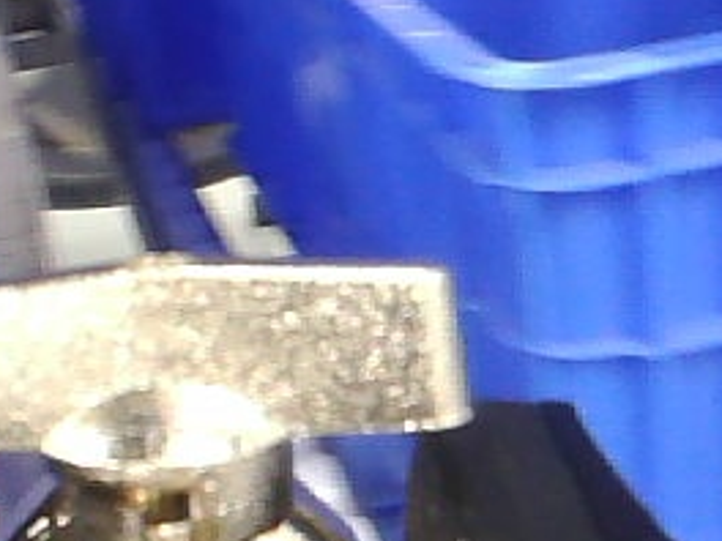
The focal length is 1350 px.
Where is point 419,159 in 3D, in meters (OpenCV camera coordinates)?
(0.017, -0.032, 0.396)

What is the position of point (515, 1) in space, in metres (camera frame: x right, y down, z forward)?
(0.085, -0.148, 0.751)

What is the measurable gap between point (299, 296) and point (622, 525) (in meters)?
0.03

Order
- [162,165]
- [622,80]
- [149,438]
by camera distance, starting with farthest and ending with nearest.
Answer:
[162,165], [622,80], [149,438]

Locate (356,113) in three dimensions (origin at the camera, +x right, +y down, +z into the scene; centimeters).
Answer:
(-0.1, -5.2, 45.0)

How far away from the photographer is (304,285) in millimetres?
102

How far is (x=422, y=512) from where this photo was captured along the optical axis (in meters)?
0.11

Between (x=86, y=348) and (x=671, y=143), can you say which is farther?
(x=671, y=143)

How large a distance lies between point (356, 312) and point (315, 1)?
0.37 meters

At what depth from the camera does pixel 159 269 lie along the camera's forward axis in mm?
101

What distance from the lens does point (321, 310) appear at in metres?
0.10

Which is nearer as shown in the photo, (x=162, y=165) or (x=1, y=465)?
(x=1, y=465)

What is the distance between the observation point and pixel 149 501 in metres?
0.10

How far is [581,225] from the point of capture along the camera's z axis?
0.34 metres

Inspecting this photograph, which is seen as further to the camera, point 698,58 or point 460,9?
point 460,9

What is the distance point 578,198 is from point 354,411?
245 millimetres

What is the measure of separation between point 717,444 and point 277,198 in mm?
296

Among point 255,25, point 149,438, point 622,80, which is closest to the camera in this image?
point 149,438

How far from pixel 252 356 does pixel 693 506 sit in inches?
11.70

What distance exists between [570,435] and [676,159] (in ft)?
0.78

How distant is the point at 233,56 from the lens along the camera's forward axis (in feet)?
2.10

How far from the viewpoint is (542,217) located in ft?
1.12

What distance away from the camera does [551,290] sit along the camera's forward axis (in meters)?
0.35
